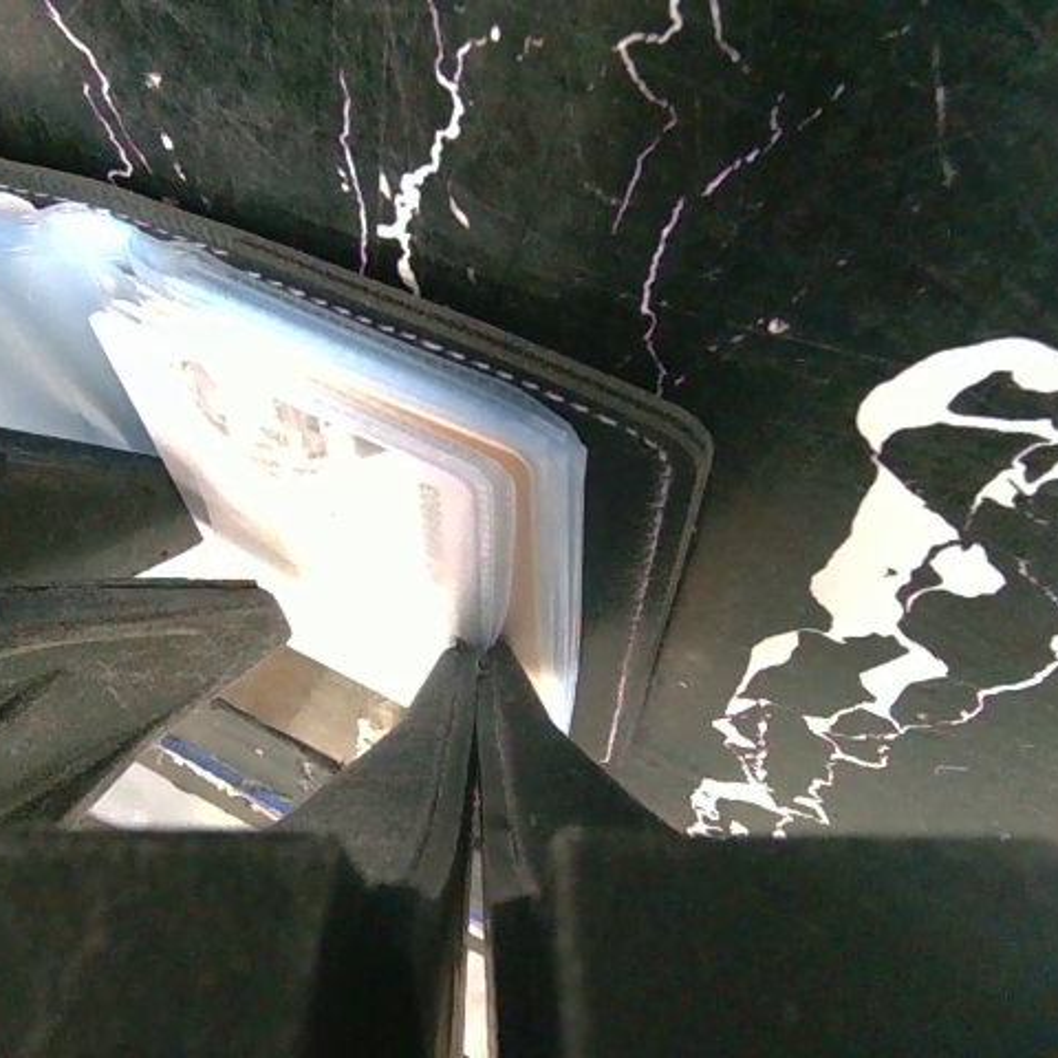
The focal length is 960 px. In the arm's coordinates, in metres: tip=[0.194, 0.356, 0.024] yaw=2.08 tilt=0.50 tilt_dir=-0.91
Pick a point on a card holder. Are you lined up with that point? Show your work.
Card holder: at (646, 439)
Spot straight below the gripper: (507, 608)
Offset right in the picture ≈ 0.017 m
Offset up in the picture ≈ 0.053 m
Picture right, in the arm's axes = (cos(yaw), sin(yaw)) = (cos(2.08), sin(2.08)) = (-0.487, 0.873)
Picture up, in the arm's axes = (-sin(yaw), cos(yaw)) = (-0.873, -0.487)
Move = offset right · picture right + offset up · picture up = 0.017 · (-0.487, 0.873) + 0.053 · (-0.873, -0.487) = (-0.055, -0.011) m
Goal = tip + move = (0.194, 0.356) + (-0.055, -0.011) = (0.139, 0.345) m
Length of the move = √((-0.055)² + (-0.011)²) = 0.056 m
Lined up (within 0.02 m)? 0.056 ≥ 0.02, so no
